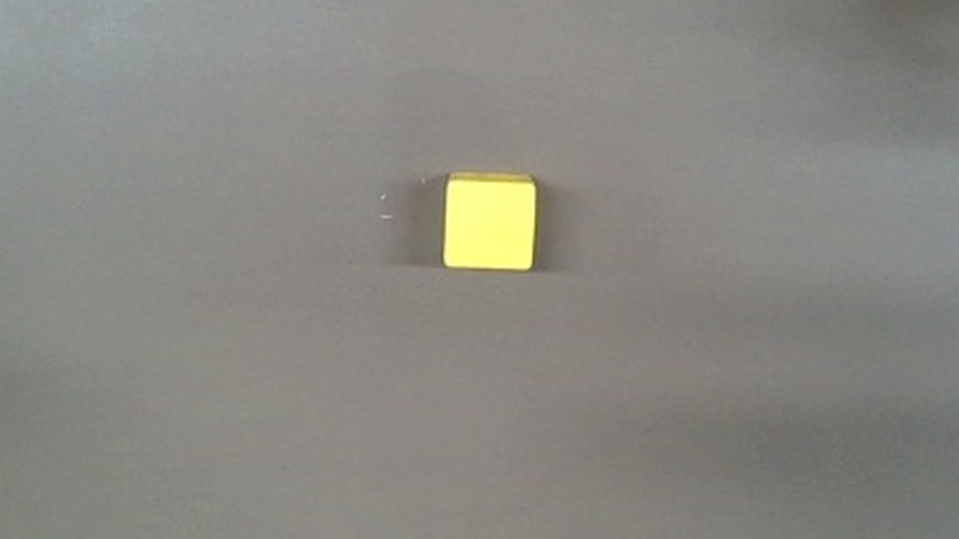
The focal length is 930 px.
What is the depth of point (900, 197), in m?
0.56
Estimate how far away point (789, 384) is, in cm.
58.9
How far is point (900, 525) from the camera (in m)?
0.60
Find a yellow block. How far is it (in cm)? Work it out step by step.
Location: (490, 207)
Edge pixels: (488, 266), (493, 175)
Size in the image = √((493 - 488)² + (266 - 175)²) = 91 px
True size ≈ 5.0 cm
Depth = focal length × true size / size in the image = 930 × 5.0 / 91 = 51.1 cm
